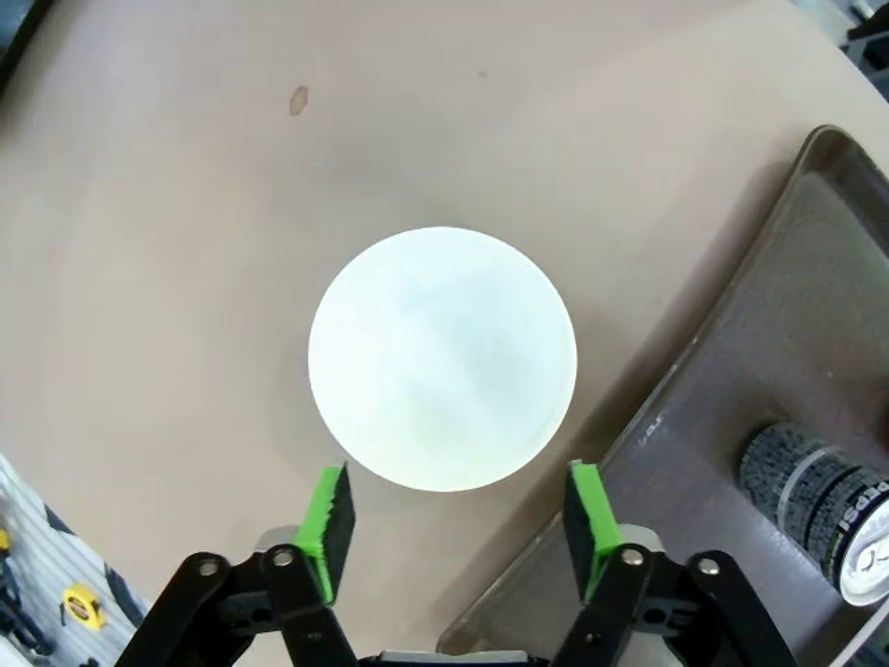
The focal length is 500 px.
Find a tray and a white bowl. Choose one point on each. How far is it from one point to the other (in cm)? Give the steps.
Tray: at (792, 343), depth: about 23.6 cm
White bowl: at (442, 350), depth: about 20.2 cm
Gap in the image plane: about 19.6 cm
Depth gap = 23.6 - 20.2 = 3.4 cm
Total distance = sqrt(gap in the image plane^2 + depth gap^2) = sqrt(19.6^2 + 3.4^2) = 19.9 cm
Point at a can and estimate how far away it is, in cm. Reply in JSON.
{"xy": [823, 499], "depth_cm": 16.1}
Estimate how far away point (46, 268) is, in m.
0.269
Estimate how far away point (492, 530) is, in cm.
26.8
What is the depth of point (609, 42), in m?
0.224
